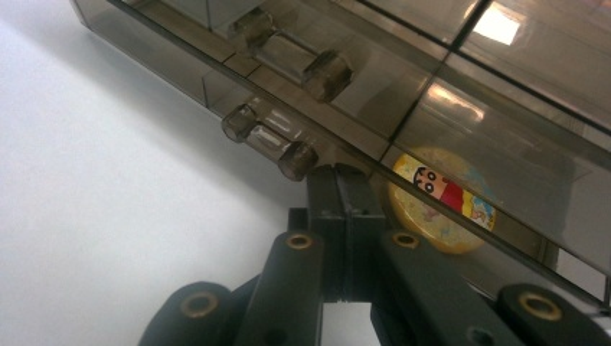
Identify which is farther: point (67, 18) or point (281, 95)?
point (67, 18)

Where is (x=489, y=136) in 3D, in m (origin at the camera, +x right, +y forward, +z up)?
(0.045, 0.076, 0.009)

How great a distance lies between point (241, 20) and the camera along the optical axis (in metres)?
0.088

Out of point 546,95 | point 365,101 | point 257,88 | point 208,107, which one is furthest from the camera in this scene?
point 208,107

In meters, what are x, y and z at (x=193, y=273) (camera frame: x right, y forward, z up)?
(-0.037, 0.104, -0.034)

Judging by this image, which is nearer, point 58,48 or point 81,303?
point 81,303

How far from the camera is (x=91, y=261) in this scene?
0.101 m

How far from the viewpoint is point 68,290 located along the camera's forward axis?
97 mm

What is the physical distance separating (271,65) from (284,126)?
2.4 centimetres

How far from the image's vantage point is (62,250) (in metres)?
0.102

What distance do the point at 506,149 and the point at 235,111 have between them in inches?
3.34

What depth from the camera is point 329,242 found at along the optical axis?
0.075m

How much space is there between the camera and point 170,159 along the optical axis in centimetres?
12.3

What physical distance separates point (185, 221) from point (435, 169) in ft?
0.279

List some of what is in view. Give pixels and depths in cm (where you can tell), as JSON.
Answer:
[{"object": "yellow disc", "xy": [447, 229]}, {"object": "handle", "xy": [268, 142], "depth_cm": 11.2}]

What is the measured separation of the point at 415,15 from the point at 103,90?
0.131 metres

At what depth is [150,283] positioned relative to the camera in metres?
0.101

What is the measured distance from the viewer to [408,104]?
8.2 cm
